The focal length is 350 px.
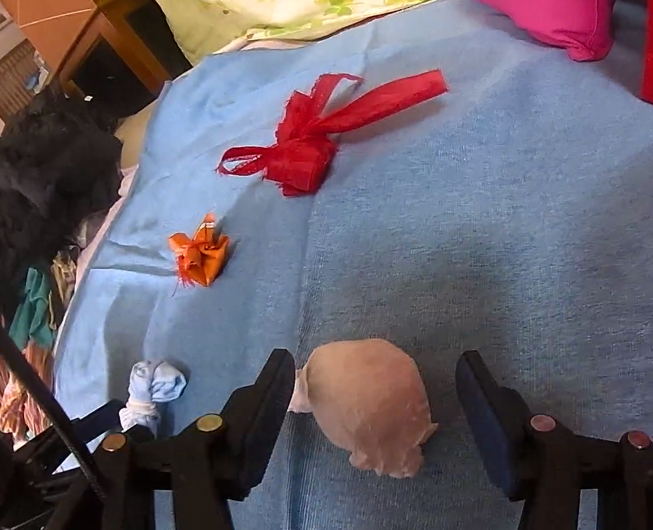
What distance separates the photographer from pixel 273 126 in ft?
1.247

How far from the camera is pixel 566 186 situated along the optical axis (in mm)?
154

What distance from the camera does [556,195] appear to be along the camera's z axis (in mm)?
155

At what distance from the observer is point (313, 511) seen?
0.133m

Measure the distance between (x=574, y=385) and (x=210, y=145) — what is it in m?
0.511

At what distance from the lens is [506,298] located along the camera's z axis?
0.143 meters

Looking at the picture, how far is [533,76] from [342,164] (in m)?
0.171

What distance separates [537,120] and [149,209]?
0.504 m

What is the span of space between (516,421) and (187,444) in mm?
83

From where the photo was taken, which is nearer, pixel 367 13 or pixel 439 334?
pixel 439 334

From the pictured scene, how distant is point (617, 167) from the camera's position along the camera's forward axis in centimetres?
14.1

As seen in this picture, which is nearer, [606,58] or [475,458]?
[475,458]

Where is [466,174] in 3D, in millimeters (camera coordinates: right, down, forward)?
(83, -55, 191)

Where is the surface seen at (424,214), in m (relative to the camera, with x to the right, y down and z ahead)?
(0.056, -0.029, 0.191)

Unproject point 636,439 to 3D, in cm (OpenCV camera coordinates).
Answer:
(7.9, 4.7, 5.4)

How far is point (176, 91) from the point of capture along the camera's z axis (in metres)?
0.611

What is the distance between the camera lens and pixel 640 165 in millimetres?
132

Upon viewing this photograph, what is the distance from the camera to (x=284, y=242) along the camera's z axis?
0.787 ft

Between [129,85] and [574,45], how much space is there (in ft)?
3.811

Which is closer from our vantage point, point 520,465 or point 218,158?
point 520,465

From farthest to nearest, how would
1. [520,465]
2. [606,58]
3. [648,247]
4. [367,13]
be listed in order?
[367,13], [606,58], [648,247], [520,465]

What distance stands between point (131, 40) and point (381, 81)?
3.047 ft

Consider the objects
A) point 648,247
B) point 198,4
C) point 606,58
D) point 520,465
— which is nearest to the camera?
point 520,465
